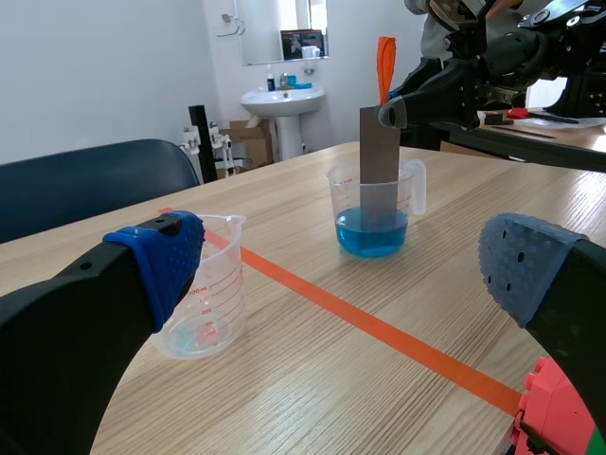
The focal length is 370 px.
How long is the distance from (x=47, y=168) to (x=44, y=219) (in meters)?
0.096

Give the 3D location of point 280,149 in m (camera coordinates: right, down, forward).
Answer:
(-0.184, -0.615, 2.700)

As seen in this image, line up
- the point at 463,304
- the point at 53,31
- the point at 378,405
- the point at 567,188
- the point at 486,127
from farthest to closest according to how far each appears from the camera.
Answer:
the point at 53,31, the point at 486,127, the point at 567,188, the point at 463,304, the point at 378,405

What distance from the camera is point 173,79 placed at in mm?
2289

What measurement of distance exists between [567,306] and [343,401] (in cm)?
18.4

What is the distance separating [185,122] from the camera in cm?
240.4

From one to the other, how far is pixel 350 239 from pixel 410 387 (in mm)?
182

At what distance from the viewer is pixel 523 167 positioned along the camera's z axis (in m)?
0.656

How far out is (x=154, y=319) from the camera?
9.7 centimetres

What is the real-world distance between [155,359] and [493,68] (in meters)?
0.383

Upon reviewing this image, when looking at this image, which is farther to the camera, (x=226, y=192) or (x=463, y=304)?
(x=226, y=192)

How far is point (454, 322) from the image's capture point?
0.297m

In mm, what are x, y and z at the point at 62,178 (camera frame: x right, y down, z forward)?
(-459, -104, 694)

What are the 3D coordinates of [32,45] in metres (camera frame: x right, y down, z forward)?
(-1.181, -0.817, 1.592)

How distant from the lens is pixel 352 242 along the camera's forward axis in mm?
397

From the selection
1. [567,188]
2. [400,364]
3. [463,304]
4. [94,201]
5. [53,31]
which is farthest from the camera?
[53,31]

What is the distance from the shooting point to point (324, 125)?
2.796m

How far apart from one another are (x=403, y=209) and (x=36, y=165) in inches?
26.21

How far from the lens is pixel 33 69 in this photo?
1606mm

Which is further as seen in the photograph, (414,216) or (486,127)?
(486,127)

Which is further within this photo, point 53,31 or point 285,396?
point 53,31

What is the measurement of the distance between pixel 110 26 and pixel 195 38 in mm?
665

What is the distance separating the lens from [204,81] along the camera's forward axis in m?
2.565
